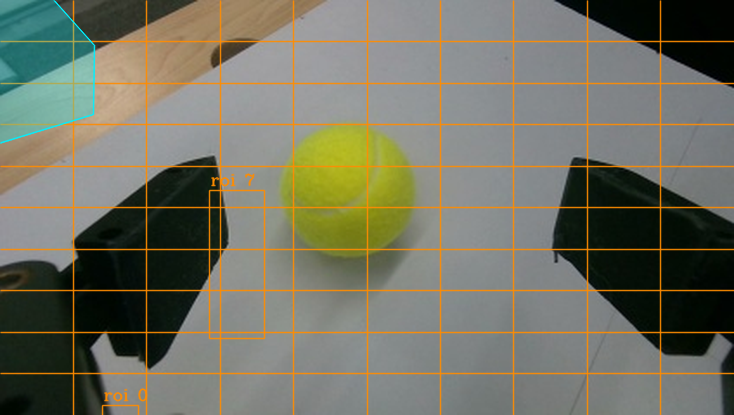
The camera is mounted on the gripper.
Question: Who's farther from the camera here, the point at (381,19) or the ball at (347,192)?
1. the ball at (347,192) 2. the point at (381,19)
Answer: 2

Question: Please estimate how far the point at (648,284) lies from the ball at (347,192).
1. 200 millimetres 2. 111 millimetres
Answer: 2

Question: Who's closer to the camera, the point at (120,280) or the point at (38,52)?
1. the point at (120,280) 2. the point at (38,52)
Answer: 1

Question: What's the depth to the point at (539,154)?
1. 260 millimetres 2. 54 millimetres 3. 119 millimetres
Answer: 1

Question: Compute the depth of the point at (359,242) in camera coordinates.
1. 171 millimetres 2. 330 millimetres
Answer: 1

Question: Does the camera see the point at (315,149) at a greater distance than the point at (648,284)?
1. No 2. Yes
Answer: 2

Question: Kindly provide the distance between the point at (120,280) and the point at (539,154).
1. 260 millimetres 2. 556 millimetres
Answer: 1

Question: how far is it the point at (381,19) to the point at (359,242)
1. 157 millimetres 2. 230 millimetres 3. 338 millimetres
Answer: 2

